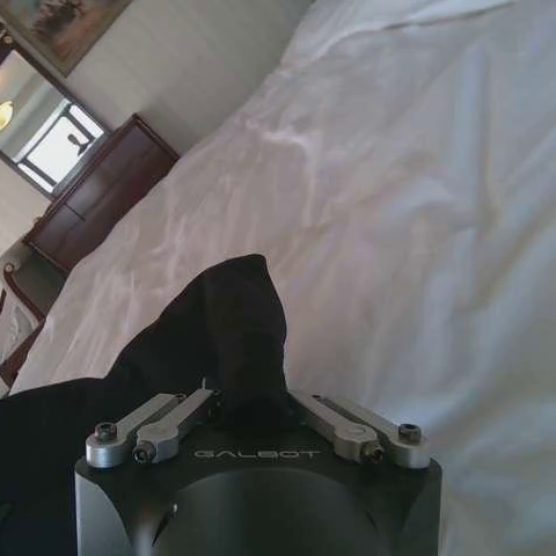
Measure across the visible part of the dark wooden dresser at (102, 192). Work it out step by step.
Physical size ≈ 113.4 cm
Edges: (43, 255), (157, 135)
Apparent size = √((157 - 43)² + (255 - 135)²) = 166 px
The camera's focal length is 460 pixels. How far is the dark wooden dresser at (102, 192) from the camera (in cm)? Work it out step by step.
Distance = focal length × physical size / apparent size = 460 × 113.4 / 166 = 314.2 cm
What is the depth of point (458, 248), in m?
0.296
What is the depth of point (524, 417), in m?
0.207
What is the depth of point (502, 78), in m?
0.363
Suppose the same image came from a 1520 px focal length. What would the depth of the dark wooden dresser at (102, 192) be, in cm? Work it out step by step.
Distance = focal length × physical size / apparent size = 1520 × 113.4 / 166 = 1038.4 cm
